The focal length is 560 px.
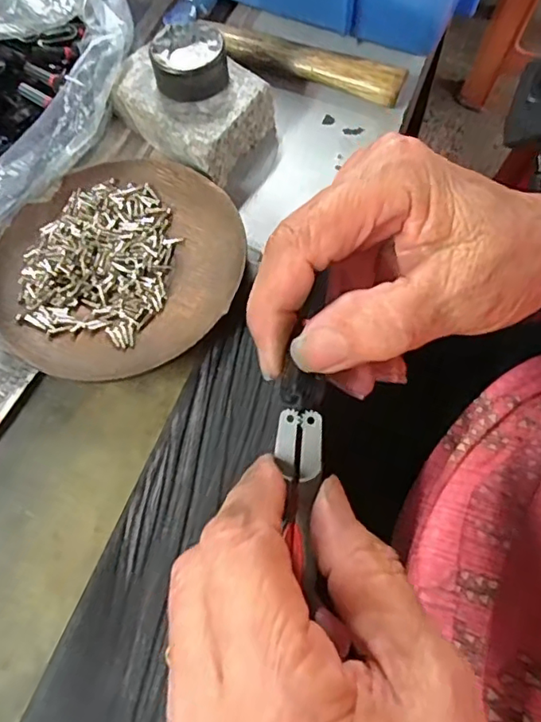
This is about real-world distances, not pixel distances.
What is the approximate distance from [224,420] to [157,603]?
6.7cm

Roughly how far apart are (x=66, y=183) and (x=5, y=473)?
0.449 feet

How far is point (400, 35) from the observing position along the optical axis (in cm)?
30.8

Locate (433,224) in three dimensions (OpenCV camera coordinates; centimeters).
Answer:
(4.9, -4.2, 16.6)

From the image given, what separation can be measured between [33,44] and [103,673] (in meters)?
0.30

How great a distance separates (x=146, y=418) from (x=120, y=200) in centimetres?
10.8

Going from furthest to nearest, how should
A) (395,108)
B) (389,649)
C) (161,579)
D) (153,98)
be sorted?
1. (395,108)
2. (153,98)
3. (161,579)
4. (389,649)

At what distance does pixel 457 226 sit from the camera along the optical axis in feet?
0.54

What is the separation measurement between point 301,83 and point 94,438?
225 millimetres

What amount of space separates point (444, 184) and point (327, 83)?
17.9 cm

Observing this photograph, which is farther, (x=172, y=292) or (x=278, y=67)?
(x=278, y=67)

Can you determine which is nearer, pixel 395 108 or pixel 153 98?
pixel 153 98

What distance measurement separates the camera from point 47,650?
0.21m

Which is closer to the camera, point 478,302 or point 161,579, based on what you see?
point 478,302

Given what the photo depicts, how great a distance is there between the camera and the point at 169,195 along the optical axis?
0.27 metres

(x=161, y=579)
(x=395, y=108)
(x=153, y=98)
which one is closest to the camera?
(x=161, y=579)

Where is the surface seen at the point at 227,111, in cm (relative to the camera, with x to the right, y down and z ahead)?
(-2.2, -12.7, 26.8)

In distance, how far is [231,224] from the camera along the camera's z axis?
0.26 meters

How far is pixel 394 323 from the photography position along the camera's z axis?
0.16 meters

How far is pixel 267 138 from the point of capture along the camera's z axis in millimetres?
301

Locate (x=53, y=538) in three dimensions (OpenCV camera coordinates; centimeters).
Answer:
(-8.2, 6.5, 22.6)

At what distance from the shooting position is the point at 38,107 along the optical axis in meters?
0.29

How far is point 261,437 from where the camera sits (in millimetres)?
223
